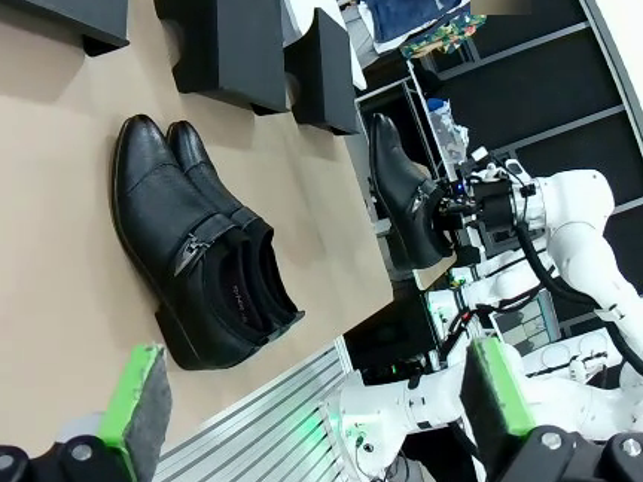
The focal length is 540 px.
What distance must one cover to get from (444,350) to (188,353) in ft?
6.039

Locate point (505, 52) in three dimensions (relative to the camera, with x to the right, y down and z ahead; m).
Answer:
(1.627, -1.641, 4.370)

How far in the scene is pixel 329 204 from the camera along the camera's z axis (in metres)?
1.082

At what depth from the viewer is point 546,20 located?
417.5 centimetres

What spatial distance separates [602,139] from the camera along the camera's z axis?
13.651 ft

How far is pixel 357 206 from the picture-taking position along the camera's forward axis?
1265 mm

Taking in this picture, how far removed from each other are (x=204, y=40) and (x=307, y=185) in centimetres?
40.2

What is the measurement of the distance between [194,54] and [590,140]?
4.364m

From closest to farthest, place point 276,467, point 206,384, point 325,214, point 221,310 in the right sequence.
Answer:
point 221,310 → point 206,384 → point 276,467 → point 325,214

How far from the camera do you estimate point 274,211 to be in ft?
2.748

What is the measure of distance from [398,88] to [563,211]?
13.543ft

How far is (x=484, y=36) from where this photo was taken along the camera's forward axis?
441.6 centimetres

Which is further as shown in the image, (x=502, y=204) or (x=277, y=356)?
(x=502, y=204)

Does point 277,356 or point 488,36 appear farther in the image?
point 488,36

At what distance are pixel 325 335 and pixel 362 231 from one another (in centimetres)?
42.0

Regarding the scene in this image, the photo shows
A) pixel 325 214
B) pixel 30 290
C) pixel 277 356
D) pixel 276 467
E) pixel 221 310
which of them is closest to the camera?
pixel 30 290

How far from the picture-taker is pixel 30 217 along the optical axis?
40.5cm

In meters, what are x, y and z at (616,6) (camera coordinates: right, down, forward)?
(2.441, -1.886, 3.676)

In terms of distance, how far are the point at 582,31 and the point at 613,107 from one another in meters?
0.719

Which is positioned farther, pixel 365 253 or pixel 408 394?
pixel 365 253

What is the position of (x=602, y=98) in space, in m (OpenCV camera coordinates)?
(2.422, -1.190, 4.104)

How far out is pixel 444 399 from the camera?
1.042m

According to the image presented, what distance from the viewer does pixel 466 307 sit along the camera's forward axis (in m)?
2.201
